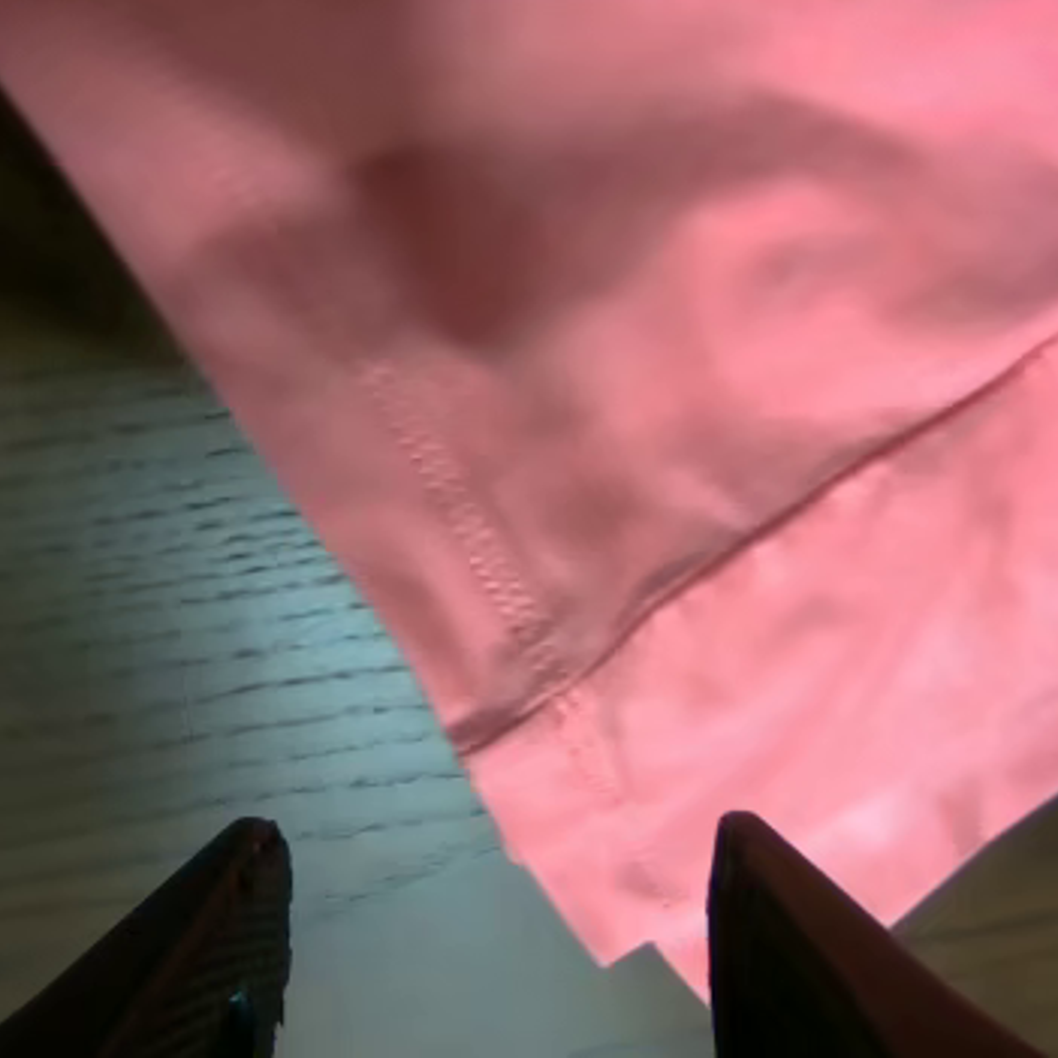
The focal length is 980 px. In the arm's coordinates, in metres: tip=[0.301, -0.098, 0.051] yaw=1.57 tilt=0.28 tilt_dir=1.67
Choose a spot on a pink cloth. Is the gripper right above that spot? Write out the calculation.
Pink cloth: pixel (809, 324)
Where the gripper would land: (365, 583)
Offset right in the image ~ 0.067 m
Offset up in the image ~ 0.037 m
Image right, in the arm's axes = (cos(yaw), sin(yaw)) = (cos(1.57), sin(1.57)) = (0.001, 1.000)
Image up, in the arm's axes = (-sin(yaw), cos(yaw)) = (-1.000, 0.001)
Move = offset right * image right + offset up * image up = 0.067 * (0.001, 1.000) + 0.037 * (-1.000, 0.001) = (-0.037, 0.067) m
Goal = tip + move = (0.301, -0.098) + (-0.037, 0.067) = (0.264, -0.031) m
Distance to move = sqrt((-0.037)**2 + 0.067**2) = 0.077 m
Lined up (within 0.02 m)? 0.077 >= 0.02, so no
